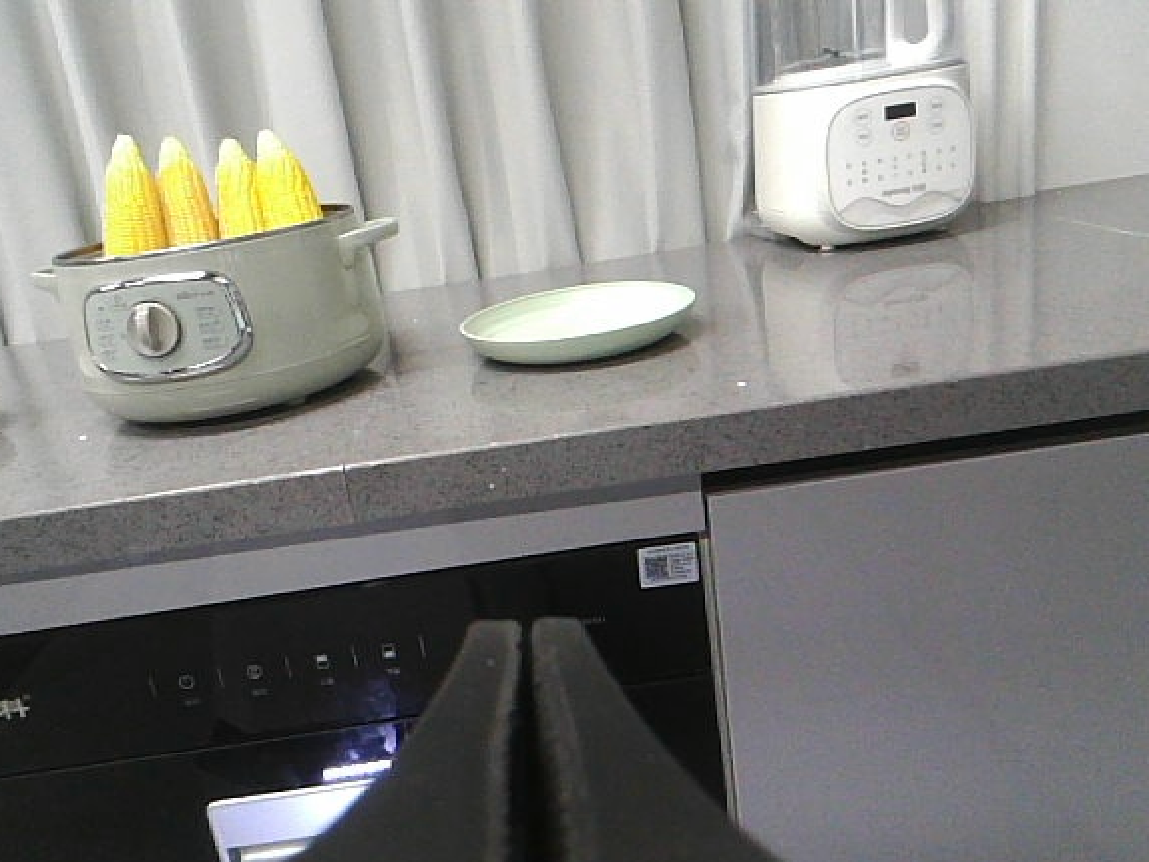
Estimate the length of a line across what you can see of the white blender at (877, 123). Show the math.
Actual size: about 22.1 cm
Opposite edges: (753, 123), (972, 123)
Size in the image = 972 - 753 = 219 px
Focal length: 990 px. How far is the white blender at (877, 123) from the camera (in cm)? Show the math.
Depth = focal length * actual size / size in the image = 990 * 22.1 / 219 = 99.9 cm
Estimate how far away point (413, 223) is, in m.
1.23
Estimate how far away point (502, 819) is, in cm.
7.7
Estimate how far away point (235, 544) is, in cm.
65.5
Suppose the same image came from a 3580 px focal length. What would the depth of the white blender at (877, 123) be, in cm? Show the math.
Depth = focal length * actual size / size in the image = 3580 * 22.1 / 219 = 361.3 cm
